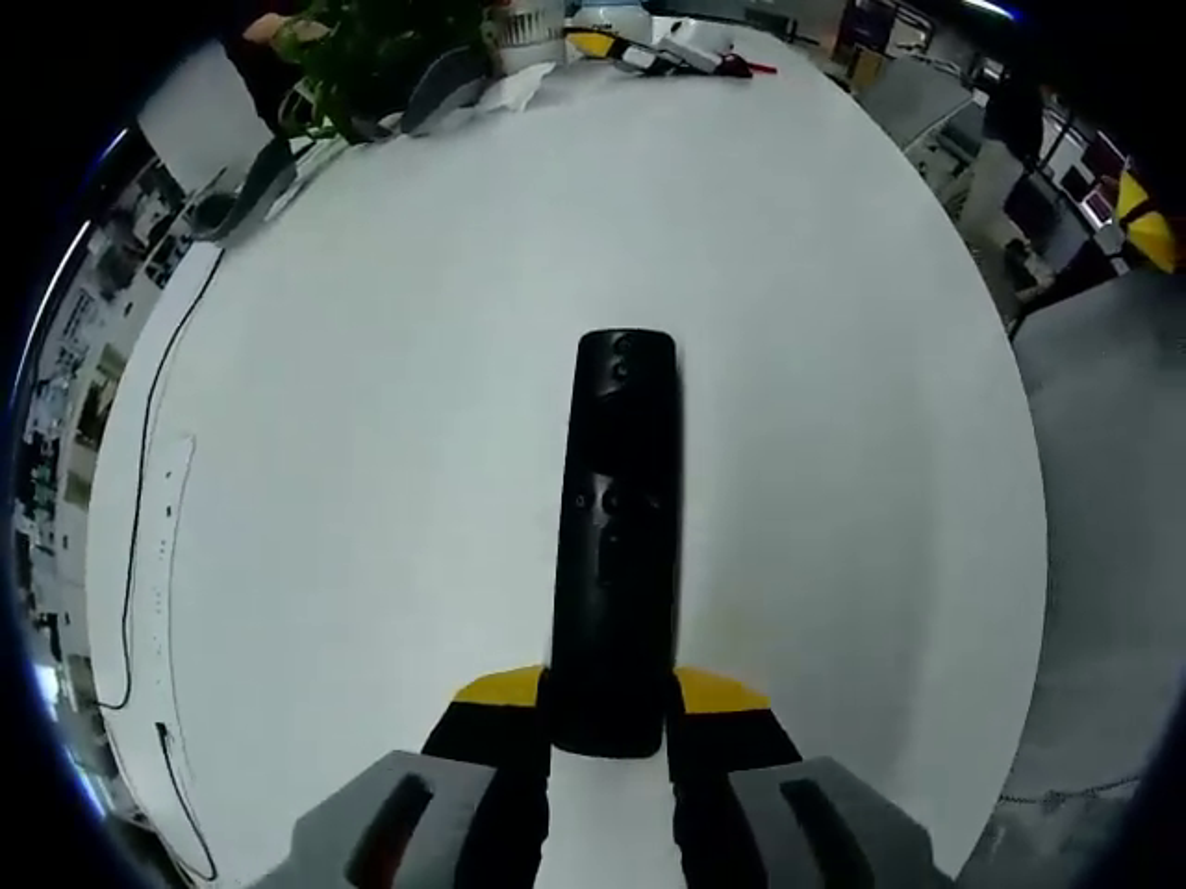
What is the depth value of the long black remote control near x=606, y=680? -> around 10cm
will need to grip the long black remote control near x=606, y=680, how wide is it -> around 3cm
